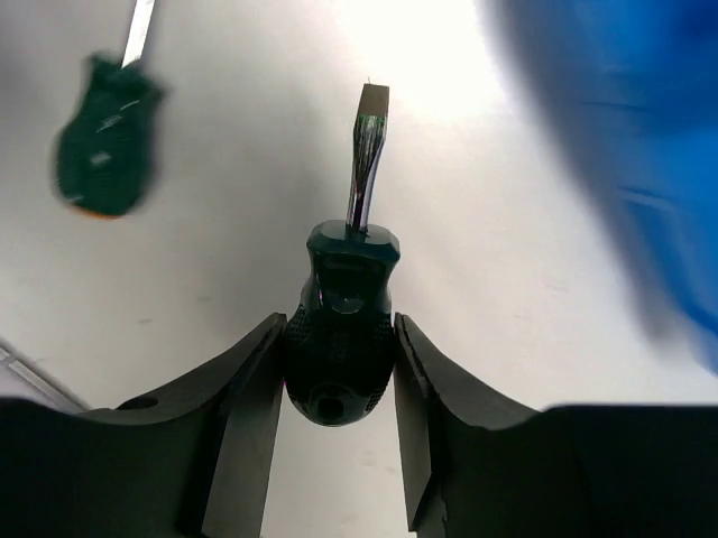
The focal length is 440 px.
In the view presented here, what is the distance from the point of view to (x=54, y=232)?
20.3 cm

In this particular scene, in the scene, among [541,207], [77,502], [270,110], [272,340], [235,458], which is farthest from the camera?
[541,207]

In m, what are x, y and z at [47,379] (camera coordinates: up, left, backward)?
(-0.057, 0.170, -0.237)

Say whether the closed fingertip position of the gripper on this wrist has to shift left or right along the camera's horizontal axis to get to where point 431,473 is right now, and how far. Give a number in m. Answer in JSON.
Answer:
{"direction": "right", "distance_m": 0.018}

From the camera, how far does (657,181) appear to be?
0.557 feet

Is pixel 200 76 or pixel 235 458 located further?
pixel 200 76

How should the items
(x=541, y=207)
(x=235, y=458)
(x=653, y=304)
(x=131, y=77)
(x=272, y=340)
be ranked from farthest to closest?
(x=653, y=304), (x=541, y=207), (x=131, y=77), (x=272, y=340), (x=235, y=458)

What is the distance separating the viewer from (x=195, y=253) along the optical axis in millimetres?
210

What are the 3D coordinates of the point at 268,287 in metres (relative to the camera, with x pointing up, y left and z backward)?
(-0.006, 0.045, -0.219)

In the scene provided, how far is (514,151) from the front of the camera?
19.6 centimetres

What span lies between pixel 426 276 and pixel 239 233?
93 mm

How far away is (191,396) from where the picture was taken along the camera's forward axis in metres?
0.08

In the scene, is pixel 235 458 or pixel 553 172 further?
pixel 553 172

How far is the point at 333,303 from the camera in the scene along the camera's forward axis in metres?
0.12

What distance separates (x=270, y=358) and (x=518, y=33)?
16.1 cm

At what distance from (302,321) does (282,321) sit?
0.040 ft

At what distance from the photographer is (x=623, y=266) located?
0.728 ft

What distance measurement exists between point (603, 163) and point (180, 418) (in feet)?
0.67

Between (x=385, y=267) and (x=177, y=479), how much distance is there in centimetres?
7.5

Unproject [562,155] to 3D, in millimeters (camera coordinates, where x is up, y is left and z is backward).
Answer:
(55, -92, -197)

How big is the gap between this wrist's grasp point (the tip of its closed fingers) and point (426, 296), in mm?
85

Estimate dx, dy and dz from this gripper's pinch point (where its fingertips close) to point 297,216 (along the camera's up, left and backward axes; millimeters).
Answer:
(44, 22, -55)

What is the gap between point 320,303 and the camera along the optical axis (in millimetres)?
124

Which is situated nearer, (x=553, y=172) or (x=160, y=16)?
(x=160, y=16)

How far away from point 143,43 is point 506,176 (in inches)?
6.39

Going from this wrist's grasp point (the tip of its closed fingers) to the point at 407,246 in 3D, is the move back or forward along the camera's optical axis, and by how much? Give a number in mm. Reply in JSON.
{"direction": "forward", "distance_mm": 63}

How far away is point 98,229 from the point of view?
203mm
